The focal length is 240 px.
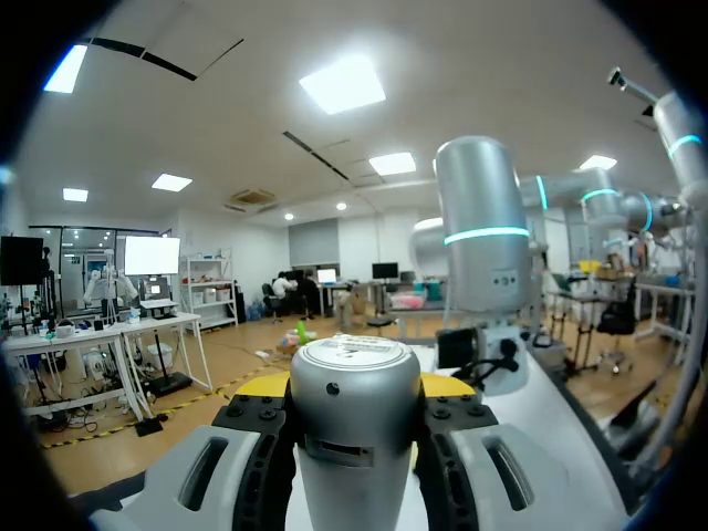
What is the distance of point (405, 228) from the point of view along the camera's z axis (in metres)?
5.227

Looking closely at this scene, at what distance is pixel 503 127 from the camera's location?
199.1cm

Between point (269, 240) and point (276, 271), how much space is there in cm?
82.9

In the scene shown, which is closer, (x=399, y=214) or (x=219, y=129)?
(x=219, y=129)

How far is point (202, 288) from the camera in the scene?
13.567ft

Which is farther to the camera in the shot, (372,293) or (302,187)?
(372,293)

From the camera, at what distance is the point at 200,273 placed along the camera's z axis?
4.181 metres

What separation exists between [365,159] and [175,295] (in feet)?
14.665

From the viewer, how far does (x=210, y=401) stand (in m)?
1.522

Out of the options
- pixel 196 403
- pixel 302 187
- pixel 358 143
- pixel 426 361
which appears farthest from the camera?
pixel 302 187

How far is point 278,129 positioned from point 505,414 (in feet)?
9.331

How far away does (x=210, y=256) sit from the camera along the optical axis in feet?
13.925

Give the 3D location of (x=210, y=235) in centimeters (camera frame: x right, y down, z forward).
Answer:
(-327.6, -85.4, 438.0)

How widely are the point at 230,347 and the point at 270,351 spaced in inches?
27.72

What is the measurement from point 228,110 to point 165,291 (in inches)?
73.23

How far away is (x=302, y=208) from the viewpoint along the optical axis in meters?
4.880

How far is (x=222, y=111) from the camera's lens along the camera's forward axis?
5.155 feet

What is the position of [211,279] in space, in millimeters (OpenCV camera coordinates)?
(-3124, 117, 4270)

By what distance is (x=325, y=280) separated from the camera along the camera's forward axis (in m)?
5.515

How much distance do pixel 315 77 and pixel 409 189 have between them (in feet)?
10.147

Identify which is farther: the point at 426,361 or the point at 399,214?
the point at 399,214

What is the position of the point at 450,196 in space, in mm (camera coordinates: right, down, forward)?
(94, -80, 220)

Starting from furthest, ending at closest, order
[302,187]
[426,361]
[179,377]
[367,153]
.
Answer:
1. [302,187]
2. [367,153]
3. [179,377]
4. [426,361]
